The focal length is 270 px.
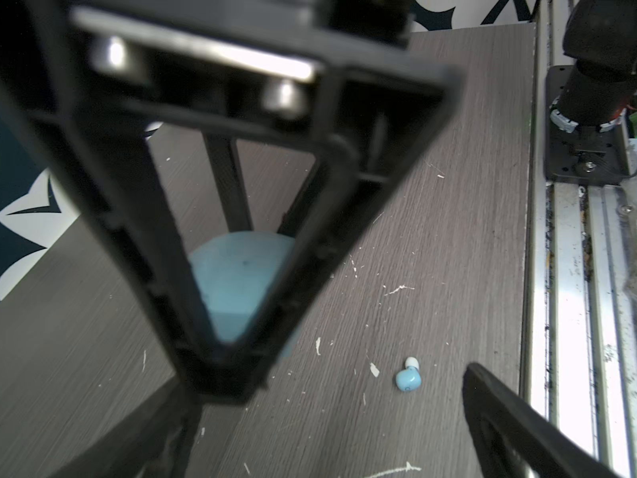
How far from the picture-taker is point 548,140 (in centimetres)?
31.4

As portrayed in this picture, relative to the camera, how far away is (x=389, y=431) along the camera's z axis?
0.229 meters

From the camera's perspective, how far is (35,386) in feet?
1.159

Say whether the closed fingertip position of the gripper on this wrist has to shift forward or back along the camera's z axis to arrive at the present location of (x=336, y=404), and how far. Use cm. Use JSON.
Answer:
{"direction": "forward", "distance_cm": 15.3}

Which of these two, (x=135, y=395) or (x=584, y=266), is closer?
(x=584, y=266)

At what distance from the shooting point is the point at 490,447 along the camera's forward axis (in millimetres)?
81

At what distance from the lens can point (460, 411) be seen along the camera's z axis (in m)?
0.223

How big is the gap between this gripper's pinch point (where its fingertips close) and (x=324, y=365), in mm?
186

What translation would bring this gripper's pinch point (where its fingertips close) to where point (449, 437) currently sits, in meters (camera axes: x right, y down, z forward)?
(0.102, 0.102, 0.120)

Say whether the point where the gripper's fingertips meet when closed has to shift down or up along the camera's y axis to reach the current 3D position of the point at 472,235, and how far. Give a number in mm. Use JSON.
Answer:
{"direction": "up", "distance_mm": 51}

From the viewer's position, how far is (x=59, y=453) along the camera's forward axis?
0.301 meters

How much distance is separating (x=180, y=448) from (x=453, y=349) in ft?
0.765

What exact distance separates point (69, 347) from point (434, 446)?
45.0 centimetres

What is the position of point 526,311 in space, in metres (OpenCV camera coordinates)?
(0.195, 0.063, 0.244)

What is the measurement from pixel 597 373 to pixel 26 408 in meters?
0.597

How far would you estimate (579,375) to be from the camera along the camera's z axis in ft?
0.699

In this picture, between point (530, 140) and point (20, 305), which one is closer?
point (530, 140)

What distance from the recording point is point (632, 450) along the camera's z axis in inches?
7.31

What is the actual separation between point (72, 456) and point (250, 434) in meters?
0.201

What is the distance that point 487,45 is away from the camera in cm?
45.1

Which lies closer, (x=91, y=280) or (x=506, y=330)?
(x=506, y=330)

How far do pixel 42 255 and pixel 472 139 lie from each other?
0.730 metres

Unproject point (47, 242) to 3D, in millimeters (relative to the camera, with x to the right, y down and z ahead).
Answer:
(-503, 5, 516)

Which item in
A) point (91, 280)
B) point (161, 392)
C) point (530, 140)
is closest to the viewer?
point (161, 392)

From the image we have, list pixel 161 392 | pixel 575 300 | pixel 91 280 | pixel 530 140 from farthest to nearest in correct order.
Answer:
pixel 91 280 → pixel 530 140 → pixel 575 300 → pixel 161 392

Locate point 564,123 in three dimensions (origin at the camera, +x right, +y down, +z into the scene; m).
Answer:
(0.300, -0.131, 0.309)

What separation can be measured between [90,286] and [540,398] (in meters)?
0.565
